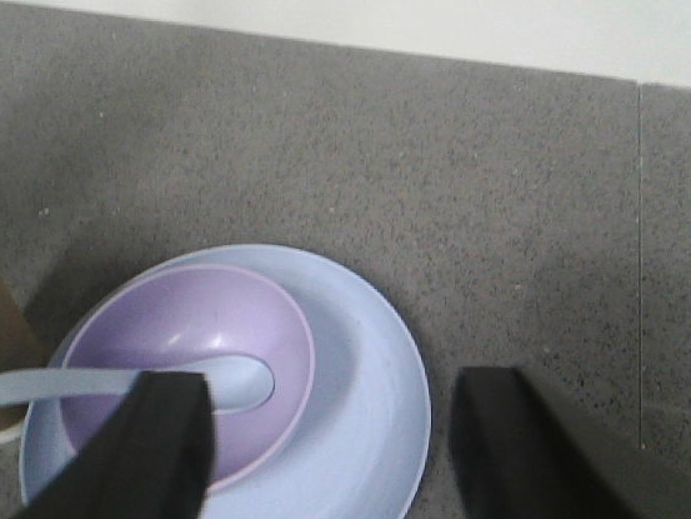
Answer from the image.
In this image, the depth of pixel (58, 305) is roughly 42.2 centimetres.
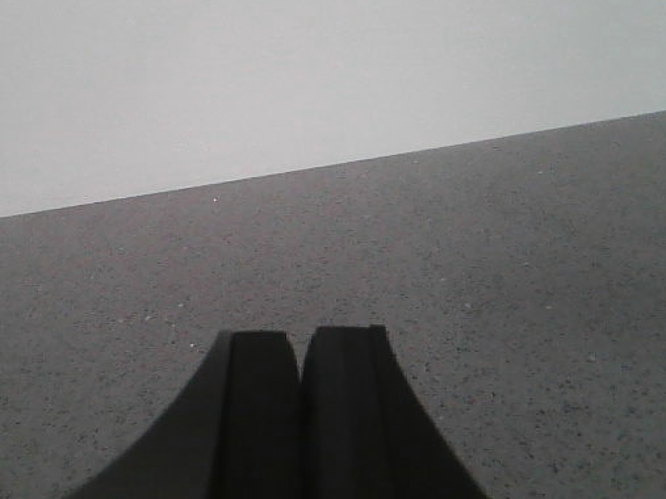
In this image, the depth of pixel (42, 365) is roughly 37.1 centimetres.
